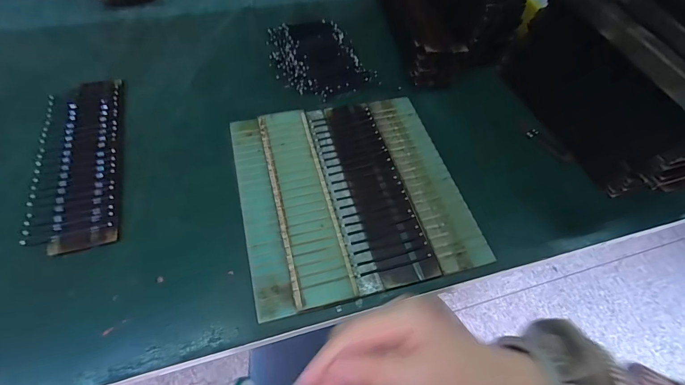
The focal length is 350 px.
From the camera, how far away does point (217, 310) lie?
0.34 metres

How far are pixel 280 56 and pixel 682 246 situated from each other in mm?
1607

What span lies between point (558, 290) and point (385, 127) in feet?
3.44

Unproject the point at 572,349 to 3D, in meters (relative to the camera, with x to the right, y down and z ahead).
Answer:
(0.169, 0.116, 0.256)

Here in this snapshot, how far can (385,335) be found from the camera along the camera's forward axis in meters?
0.21

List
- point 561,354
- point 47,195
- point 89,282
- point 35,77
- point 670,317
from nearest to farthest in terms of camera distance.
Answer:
point 561,354, point 89,282, point 47,195, point 35,77, point 670,317

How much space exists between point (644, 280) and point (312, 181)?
140.0cm

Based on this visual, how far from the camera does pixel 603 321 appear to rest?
113.1 cm

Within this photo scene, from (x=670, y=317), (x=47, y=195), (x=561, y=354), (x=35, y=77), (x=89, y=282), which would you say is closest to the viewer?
(x=561, y=354)

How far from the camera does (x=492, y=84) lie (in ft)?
1.73

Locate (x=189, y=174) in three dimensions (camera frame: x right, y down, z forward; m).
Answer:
(-0.186, -0.022, 0.422)

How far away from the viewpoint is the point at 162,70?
19.99 inches

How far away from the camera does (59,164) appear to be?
40.9 cm

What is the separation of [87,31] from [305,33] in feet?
1.15

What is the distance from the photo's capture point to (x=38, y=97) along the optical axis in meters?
0.48

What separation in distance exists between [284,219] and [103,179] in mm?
220

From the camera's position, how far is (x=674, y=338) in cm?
112.9

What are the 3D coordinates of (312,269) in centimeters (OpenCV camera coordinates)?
(-3.1, 8.0, 36.0)

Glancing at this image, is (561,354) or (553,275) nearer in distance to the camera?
(561,354)

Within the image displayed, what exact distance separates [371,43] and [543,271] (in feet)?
3.42

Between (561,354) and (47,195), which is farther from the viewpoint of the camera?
(47,195)

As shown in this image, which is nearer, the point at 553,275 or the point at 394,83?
the point at 394,83

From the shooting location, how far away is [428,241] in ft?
1.28
